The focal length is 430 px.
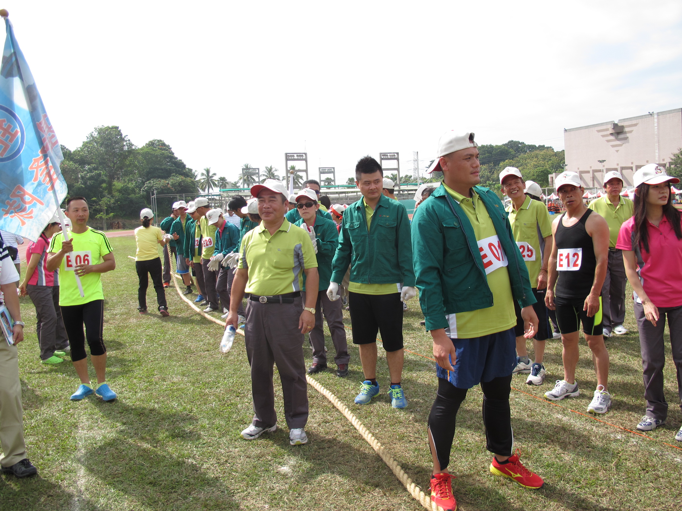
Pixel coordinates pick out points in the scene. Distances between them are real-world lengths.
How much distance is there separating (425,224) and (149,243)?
7.93 meters

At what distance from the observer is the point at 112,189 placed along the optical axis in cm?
6506

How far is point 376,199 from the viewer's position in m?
4.25

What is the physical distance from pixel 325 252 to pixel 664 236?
339 centimetres

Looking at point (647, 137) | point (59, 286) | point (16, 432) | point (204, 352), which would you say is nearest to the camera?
point (16, 432)

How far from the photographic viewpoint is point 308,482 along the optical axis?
3.11m

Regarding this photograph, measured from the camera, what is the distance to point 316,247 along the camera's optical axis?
210 inches

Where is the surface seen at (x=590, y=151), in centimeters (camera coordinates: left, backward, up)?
(-4186, -7194, 1739)

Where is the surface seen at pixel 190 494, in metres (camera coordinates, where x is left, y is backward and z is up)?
(1.06, -3.03, -1.69)

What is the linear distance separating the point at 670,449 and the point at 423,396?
2.05m

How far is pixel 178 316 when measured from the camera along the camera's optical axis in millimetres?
8938

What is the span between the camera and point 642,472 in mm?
3037

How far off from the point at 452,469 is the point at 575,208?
8.50ft

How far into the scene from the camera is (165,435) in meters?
3.90

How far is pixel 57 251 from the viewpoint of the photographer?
449 cm

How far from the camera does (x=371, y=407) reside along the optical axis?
4270mm

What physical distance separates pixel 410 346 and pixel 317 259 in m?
2.19

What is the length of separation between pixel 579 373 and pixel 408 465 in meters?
2.80

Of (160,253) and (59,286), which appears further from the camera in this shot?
(160,253)

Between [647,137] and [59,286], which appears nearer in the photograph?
[59,286]

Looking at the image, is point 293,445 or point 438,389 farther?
point 293,445

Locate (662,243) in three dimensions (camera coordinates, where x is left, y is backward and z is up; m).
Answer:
(-2.66, -3.56, 0.10)

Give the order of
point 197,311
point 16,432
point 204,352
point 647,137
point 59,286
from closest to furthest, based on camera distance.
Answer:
point 16,432
point 59,286
point 204,352
point 197,311
point 647,137
